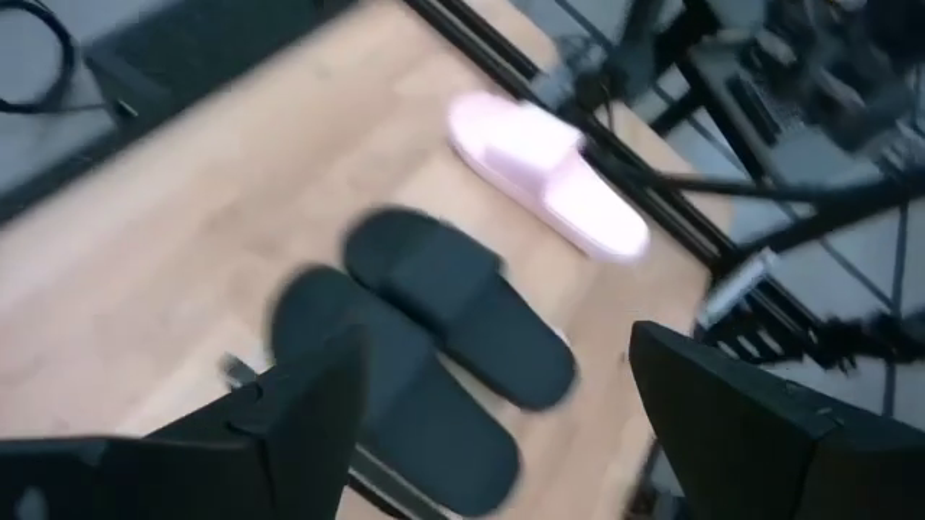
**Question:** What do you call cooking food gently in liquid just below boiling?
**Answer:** Simmering

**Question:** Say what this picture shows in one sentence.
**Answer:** A pair of black slides and a single pink slide lie on a light wooden surface, seen from above between dark gripper fingers.

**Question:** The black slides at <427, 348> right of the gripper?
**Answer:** nope

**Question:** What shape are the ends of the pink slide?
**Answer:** The ends of the pink slide are rounded.

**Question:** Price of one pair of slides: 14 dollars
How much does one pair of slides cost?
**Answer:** 14 dollars

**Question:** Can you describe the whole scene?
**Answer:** Slide sandals rest on a light wooden tabletop, with two black ones side by side and a pink one farther back. Dark gripper fingers reach in from the bottom corners. Black metal bars, cables and other equipment surround the table, with a grey floor beyond.

